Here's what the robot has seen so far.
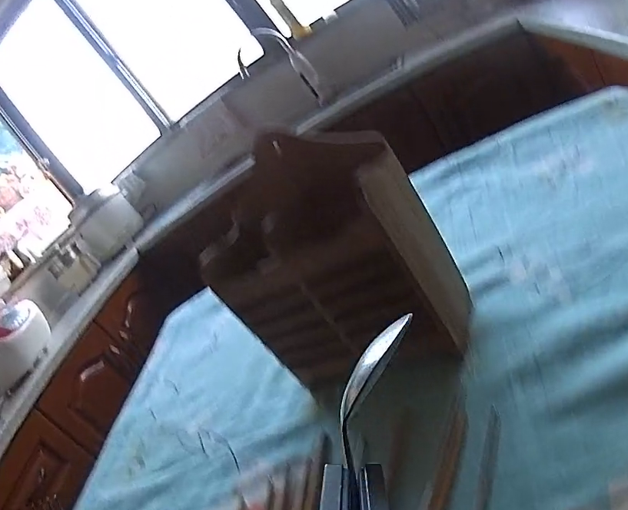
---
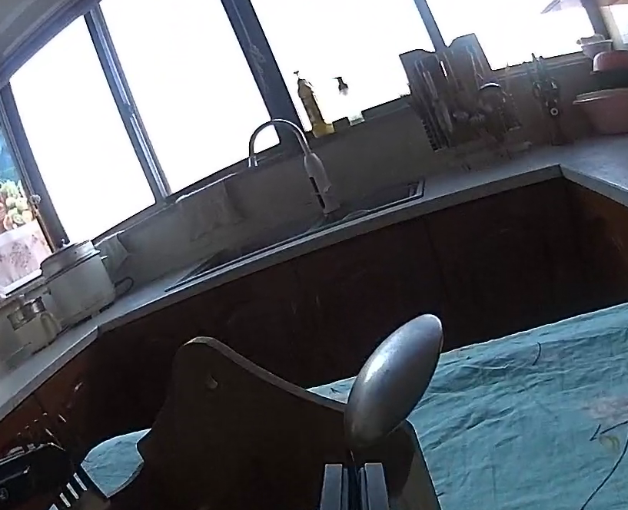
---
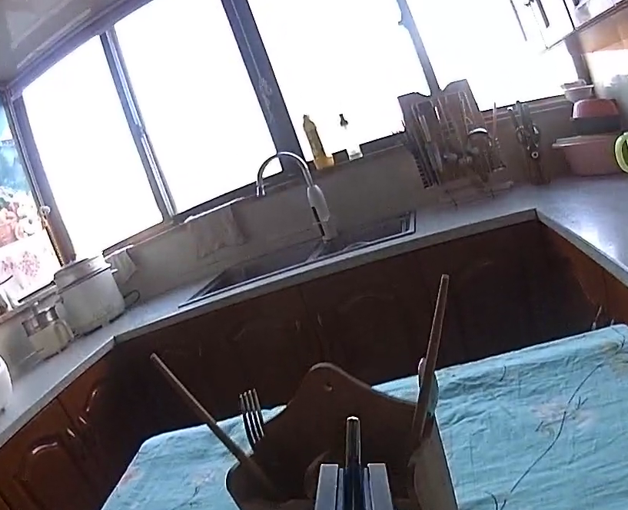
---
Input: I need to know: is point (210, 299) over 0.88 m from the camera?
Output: Yes
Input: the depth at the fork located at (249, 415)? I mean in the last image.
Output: About 0.35 m
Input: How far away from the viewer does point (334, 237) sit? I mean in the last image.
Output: About 1.70 m
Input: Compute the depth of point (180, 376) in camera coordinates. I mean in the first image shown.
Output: About 0.56 m
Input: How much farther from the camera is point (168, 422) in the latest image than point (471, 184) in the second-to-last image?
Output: 0.50 m
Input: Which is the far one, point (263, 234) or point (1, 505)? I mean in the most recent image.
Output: Point (263, 234)
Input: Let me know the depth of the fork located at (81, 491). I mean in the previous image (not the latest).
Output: About 0.17 m
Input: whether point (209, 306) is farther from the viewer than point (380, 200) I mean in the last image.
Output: No
